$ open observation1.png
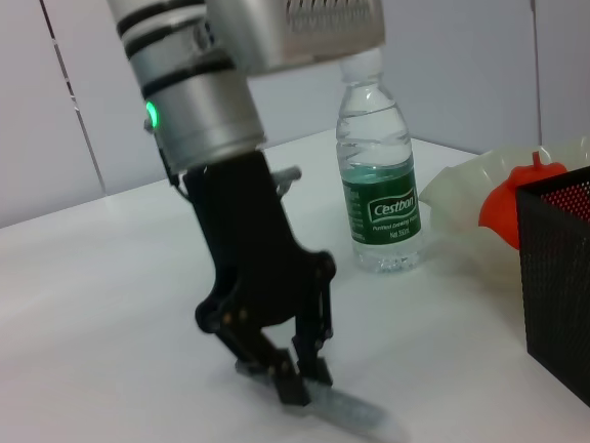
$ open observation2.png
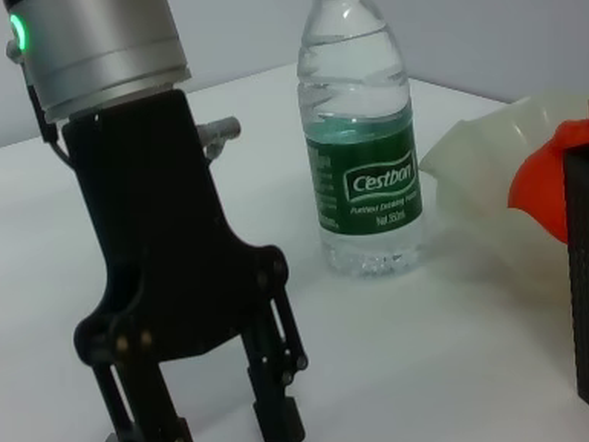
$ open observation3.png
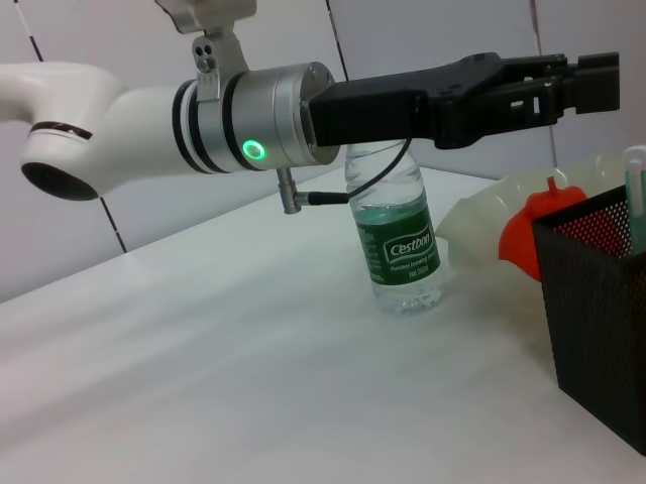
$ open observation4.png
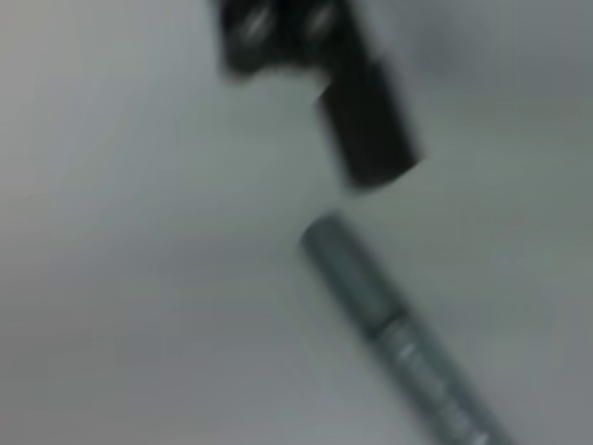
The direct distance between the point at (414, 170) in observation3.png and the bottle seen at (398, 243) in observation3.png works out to 5.7 centimeters.
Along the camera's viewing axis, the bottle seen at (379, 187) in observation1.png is 47.9 centimeters out.
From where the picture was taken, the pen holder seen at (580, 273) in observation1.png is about 30.5 centimeters away.
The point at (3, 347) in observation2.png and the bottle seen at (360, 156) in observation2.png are 22.5 centimeters apart.
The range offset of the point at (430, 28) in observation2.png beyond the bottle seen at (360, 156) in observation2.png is 34.3 centimeters.
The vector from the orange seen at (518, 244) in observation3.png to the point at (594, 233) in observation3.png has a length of 11.2 centimeters.
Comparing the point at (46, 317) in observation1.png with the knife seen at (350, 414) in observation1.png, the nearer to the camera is the knife seen at (350, 414) in observation1.png.
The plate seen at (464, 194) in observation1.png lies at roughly 54.0 centimeters from the camera.
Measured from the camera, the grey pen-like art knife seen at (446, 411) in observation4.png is 27.1 centimeters away.
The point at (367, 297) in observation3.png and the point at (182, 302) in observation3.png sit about 21.9 centimeters from each other.
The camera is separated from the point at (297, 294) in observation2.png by 52.0 centimeters.
